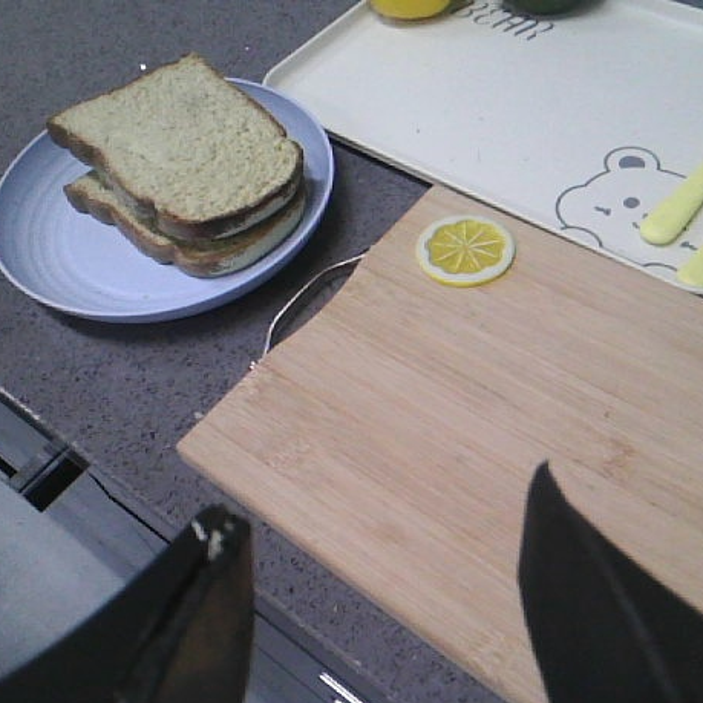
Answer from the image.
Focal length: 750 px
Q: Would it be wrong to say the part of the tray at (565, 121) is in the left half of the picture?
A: yes
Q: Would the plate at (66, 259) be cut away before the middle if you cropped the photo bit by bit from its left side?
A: yes
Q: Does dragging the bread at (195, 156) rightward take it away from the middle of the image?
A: no
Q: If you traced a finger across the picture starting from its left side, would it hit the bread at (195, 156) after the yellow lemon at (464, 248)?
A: no
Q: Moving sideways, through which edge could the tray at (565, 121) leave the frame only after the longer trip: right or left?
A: left
